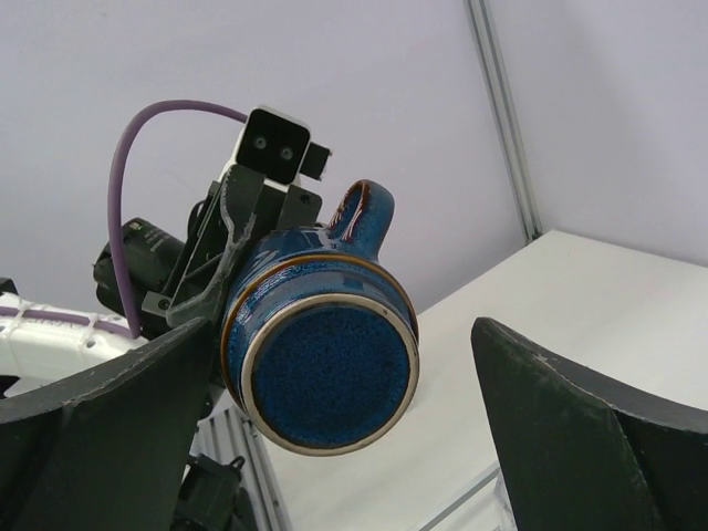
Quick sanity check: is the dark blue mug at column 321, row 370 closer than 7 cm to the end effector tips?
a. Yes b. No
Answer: a
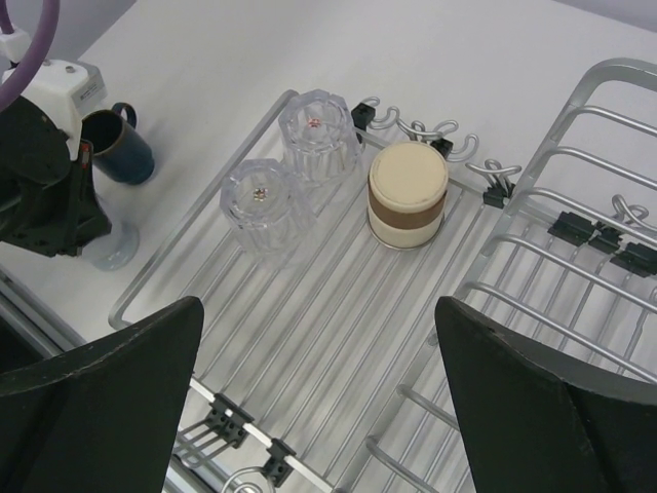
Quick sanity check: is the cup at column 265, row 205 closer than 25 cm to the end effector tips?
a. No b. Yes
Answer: b
